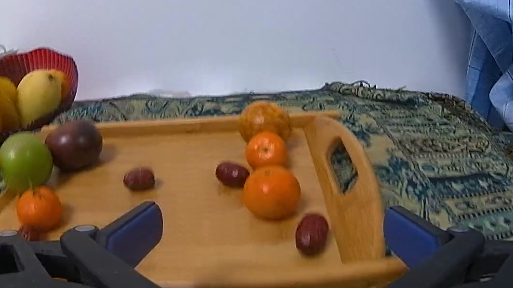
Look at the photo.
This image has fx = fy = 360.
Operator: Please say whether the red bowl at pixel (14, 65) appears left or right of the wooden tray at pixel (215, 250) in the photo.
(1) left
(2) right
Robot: (1)
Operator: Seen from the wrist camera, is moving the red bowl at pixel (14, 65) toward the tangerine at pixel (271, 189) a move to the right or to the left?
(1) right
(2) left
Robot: (1)
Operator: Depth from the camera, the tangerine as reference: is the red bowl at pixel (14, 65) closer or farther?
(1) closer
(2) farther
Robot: (2)
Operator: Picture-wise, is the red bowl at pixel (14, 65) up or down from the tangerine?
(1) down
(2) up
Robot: (2)
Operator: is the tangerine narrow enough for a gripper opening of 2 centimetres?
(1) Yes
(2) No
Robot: (2)
